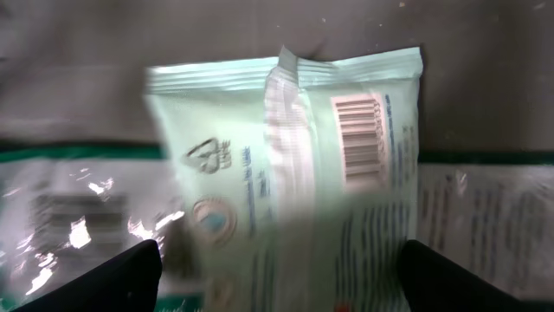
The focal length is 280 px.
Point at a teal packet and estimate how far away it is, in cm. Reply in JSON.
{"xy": [293, 152], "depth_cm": 9.0}
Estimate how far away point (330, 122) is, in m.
0.092
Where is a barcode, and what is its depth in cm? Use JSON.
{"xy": [358, 108], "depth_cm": 9.3}
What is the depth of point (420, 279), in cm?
8.2
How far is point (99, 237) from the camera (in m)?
0.098
